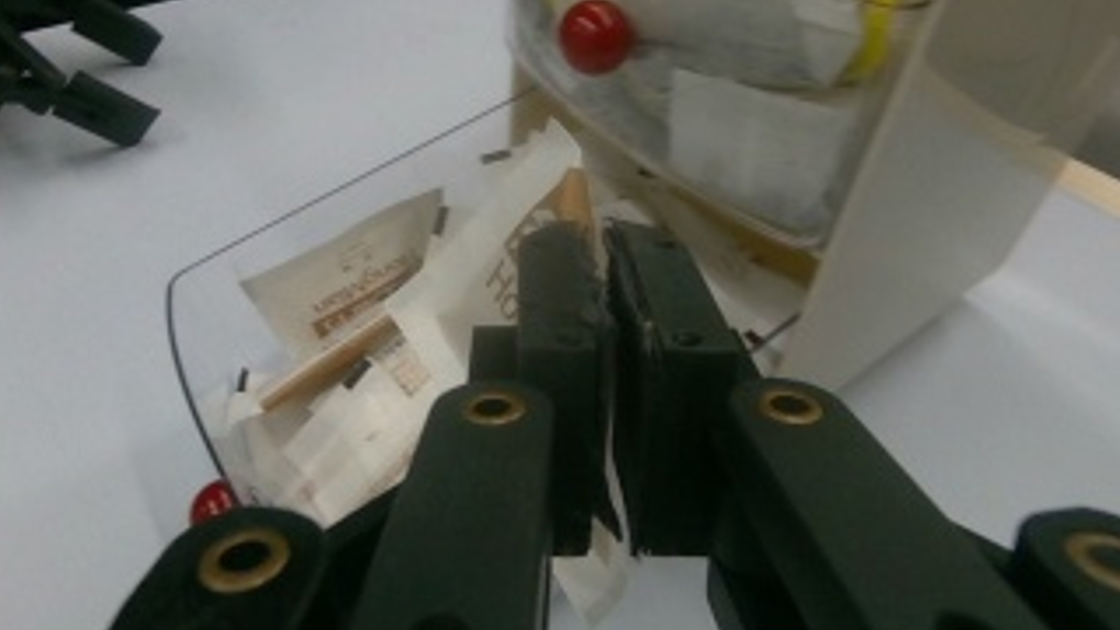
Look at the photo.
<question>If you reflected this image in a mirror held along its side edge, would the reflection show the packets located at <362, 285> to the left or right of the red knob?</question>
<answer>right</answer>
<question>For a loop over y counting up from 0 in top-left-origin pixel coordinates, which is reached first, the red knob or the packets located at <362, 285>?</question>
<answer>the red knob</answer>
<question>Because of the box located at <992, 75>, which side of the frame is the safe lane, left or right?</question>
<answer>left</answer>
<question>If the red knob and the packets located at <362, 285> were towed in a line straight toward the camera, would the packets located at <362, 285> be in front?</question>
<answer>no</answer>
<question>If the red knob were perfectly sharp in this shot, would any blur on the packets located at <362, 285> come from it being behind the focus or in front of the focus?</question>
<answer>behind the focus</answer>
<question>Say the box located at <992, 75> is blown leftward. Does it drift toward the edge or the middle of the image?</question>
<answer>the middle</answer>
